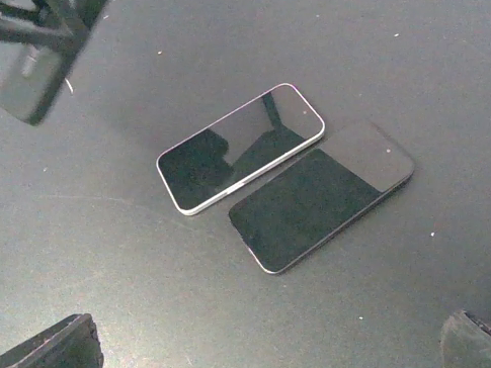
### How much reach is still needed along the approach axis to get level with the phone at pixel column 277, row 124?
27.7 centimeters.

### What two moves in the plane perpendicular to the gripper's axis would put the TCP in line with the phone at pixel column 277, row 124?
Right 0.9 centimeters, then down 2.6 centimeters.

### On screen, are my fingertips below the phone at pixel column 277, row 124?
Yes.

